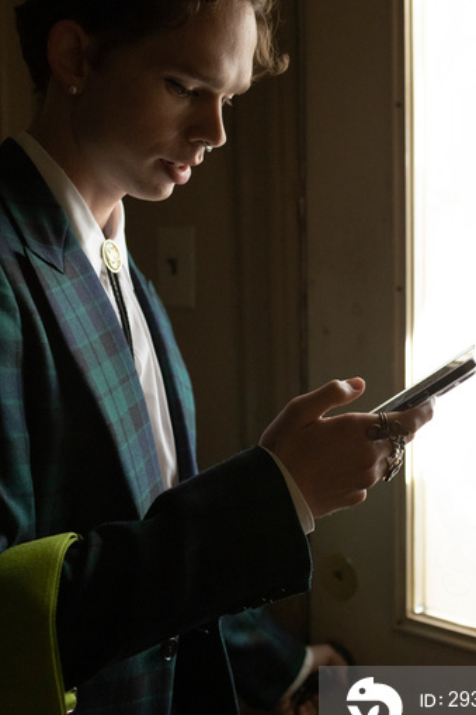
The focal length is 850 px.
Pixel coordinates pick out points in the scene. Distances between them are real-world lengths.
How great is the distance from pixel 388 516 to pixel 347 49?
2.26 ft

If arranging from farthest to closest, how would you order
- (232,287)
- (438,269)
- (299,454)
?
1. (232,287)
2. (438,269)
3. (299,454)

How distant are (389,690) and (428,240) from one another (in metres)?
0.67

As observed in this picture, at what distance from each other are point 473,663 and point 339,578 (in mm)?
236

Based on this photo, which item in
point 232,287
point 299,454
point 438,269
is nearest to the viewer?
point 299,454

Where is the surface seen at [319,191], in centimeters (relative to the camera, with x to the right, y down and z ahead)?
(12, -25, 129)

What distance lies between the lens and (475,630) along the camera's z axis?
120 centimetres

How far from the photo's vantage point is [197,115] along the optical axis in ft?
2.88

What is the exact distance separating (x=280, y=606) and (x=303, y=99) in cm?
81

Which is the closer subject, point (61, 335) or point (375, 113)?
point (61, 335)

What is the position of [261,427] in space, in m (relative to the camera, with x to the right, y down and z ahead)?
(0.04, 0.11, 1.39)

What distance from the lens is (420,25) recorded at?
1160 mm

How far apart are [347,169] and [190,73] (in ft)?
1.51

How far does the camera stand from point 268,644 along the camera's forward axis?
114cm

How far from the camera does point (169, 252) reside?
1480 millimetres

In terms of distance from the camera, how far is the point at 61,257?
84cm

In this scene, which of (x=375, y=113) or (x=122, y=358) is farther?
(x=375, y=113)

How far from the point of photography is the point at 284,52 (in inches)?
50.6

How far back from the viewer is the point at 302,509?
0.76 m

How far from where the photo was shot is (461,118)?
3.73ft

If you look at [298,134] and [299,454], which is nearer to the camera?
[299,454]

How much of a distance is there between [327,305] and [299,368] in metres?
0.11

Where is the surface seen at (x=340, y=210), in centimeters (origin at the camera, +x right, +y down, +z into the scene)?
(15, -22, 127)
